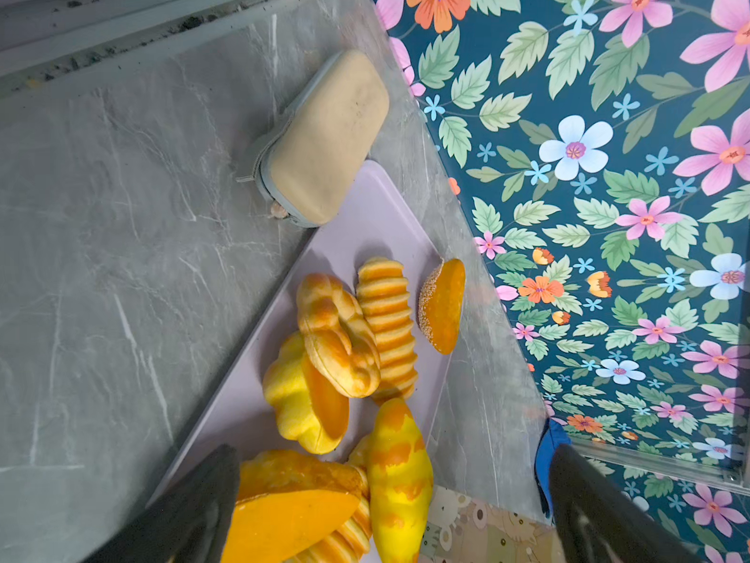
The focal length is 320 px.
1. Relative to the TCP, is the pale beige bar-shaped case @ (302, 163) off to the right? Answer yes or no.
No
2. From the end effector's own viewpoint, up or down to point at the pale beige bar-shaped case?
Up from the camera's view.
3. Find the distance between the pale beige bar-shaped case and the camera.
Approximately 24.9 cm.
